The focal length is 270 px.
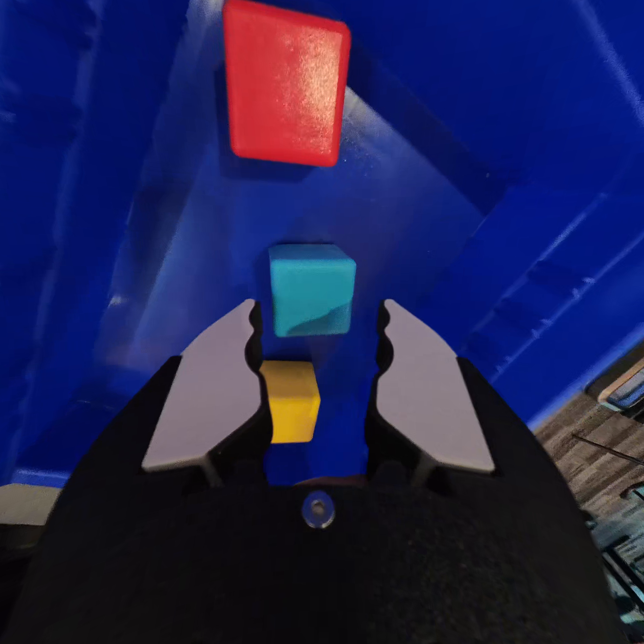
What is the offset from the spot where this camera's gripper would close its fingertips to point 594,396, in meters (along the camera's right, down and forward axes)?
(0.929, 0.264, 0.776)

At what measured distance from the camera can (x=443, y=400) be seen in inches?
2.96

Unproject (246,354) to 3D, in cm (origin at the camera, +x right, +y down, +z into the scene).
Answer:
(-2.6, 1.1, 9.1)

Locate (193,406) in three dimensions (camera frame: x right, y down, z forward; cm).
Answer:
(-3.5, 2.3, 7.2)

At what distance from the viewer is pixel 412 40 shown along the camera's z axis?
10.4 cm

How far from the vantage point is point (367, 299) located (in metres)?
0.191

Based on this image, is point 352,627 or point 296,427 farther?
point 296,427

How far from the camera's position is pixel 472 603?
0.129 feet

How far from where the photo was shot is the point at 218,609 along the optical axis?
0.038 metres

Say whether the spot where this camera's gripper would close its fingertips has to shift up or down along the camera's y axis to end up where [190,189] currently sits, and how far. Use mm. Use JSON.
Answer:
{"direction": "up", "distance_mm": 59}

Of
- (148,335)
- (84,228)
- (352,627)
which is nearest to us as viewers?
(352,627)

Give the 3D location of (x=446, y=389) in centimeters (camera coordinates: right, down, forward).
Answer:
(3.6, 2.0, 7.8)

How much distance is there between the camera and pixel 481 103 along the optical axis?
4.51 inches

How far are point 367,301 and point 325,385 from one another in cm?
8.0

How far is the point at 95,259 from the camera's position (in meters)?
0.128

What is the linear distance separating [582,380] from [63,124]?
0.203 metres

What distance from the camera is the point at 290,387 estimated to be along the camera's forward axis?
0.175 m

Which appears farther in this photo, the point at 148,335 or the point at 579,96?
the point at 148,335

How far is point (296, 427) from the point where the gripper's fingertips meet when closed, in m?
0.087

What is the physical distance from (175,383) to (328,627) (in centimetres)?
6.5

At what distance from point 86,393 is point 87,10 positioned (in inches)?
7.99

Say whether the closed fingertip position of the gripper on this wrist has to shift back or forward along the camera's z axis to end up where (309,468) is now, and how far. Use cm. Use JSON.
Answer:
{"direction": "forward", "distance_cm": 10.1}

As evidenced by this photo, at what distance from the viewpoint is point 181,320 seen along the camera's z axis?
175 millimetres

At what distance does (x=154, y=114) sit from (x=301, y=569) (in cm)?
16.9

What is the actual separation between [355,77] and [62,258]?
0.151 metres

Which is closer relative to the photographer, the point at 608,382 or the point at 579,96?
the point at 579,96

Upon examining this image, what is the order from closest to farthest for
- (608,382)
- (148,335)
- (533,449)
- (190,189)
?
(533,449) < (190,189) < (148,335) < (608,382)
